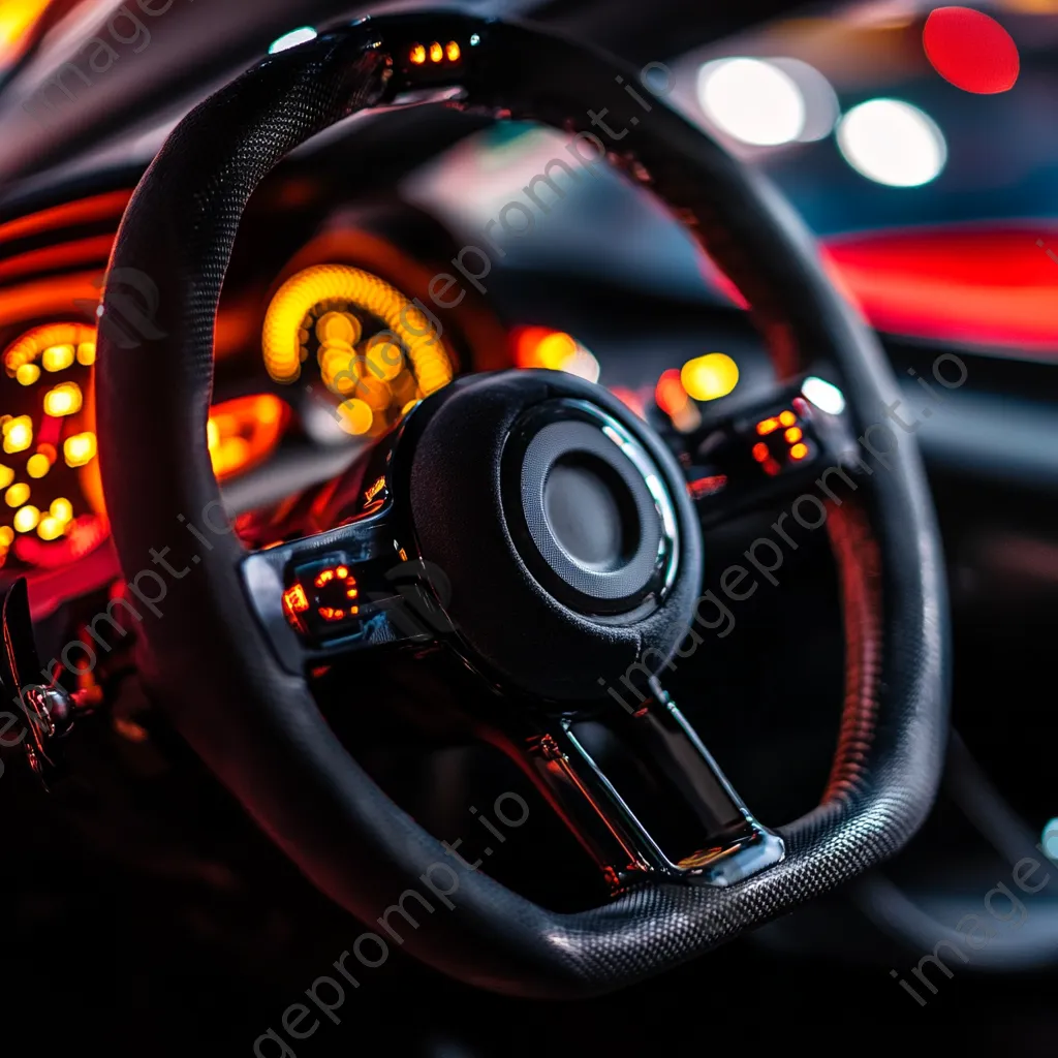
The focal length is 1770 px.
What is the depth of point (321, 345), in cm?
80.9
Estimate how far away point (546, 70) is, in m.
0.686
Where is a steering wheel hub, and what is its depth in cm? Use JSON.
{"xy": [553, 530], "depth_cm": 62.0}
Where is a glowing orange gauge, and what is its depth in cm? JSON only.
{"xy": [356, 345], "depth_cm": 82.6}
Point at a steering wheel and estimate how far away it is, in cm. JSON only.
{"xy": [520, 538], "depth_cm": 60.9}
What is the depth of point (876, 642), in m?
0.710
